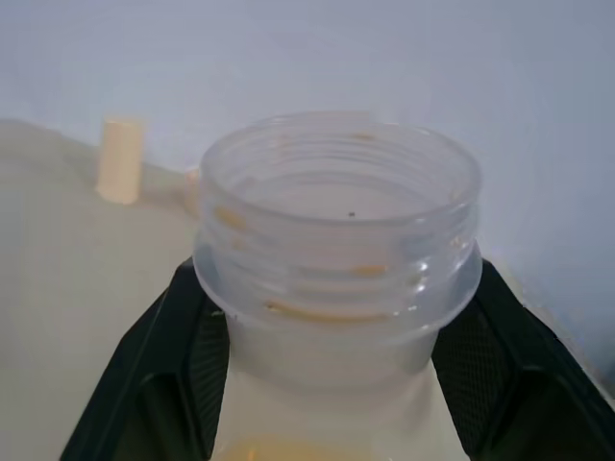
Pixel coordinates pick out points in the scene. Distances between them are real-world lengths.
- measured distance the spot at pixel column 563, row 349 to the spot at pixel column 209, row 302: 6 cm
- the spot at pixel column 199, row 301 camera depth: 7 cm
- viewer distance to the spot at pixel column 493, row 423: 6 cm
- the spot at pixel column 209, row 302 depth value: 7 cm
- range to the spot at pixel column 483, row 303: 7 cm
- depth of the spot at pixel column 563, row 349: 6 cm
